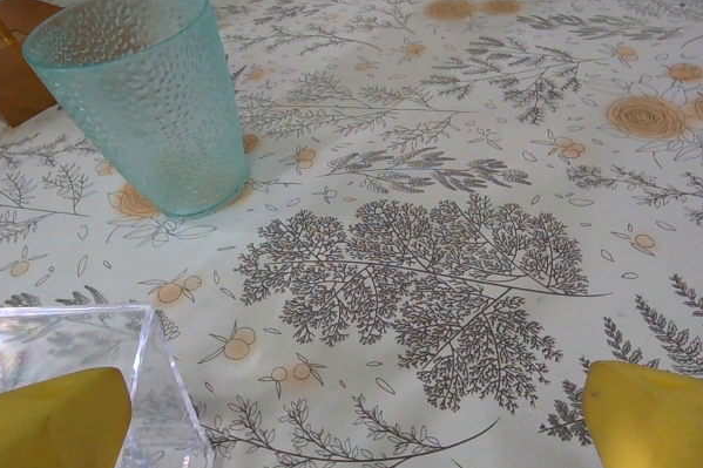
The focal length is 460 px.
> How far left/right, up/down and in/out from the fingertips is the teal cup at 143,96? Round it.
0.08 m to the left, 0.04 m up and 0.11 m forward in the hand's frame.
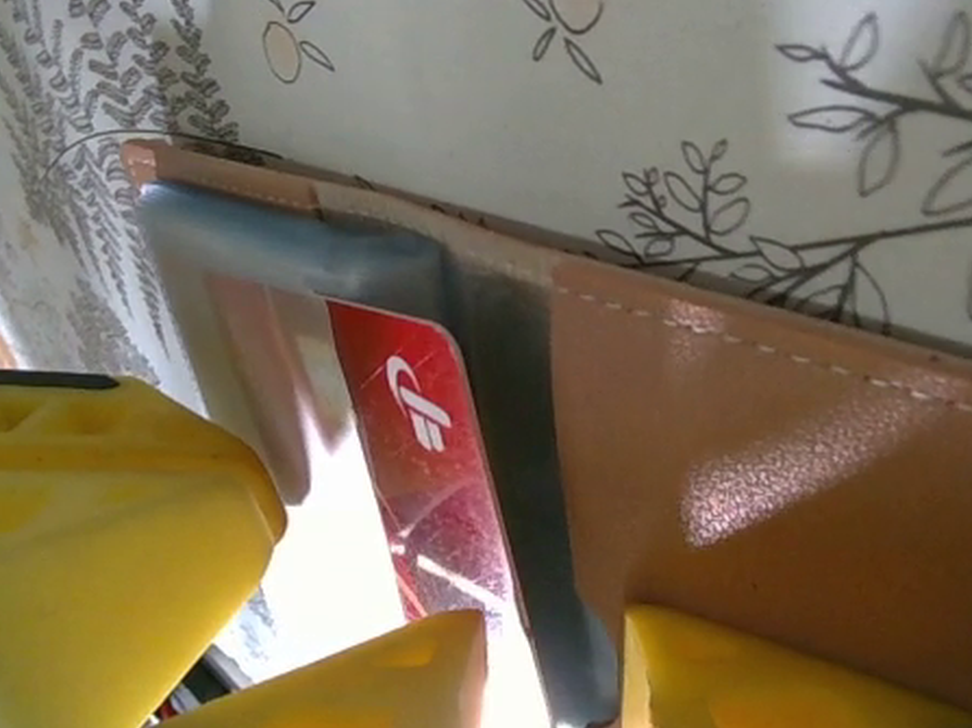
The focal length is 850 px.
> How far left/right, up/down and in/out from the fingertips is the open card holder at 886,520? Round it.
0.03 m to the right, 0.03 m up and 0.02 m back in the hand's frame.
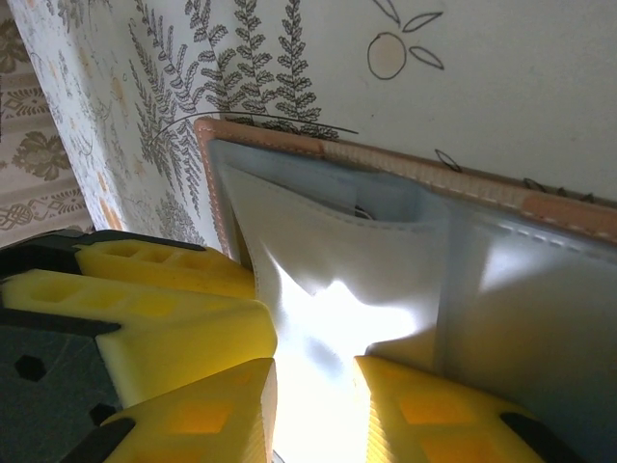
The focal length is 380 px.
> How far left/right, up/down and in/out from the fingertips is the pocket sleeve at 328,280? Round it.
0.00 m to the right, 0.02 m up and 0.01 m forward in the hand's frame.
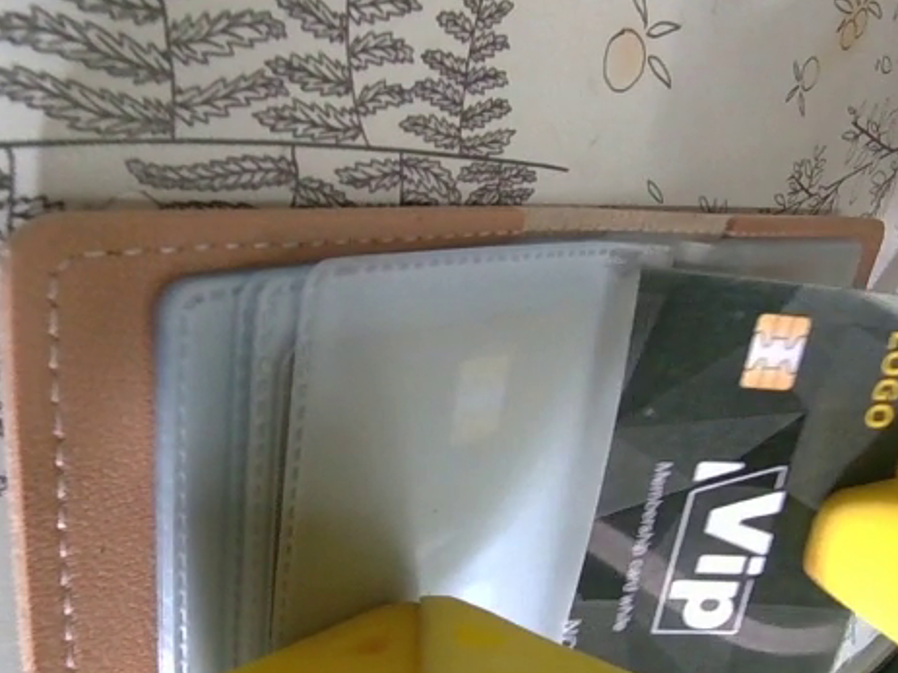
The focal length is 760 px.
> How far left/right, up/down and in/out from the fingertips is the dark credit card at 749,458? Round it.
0.05 m to the right, 0.01 m up and 0.02 m forward in the hand's frame.
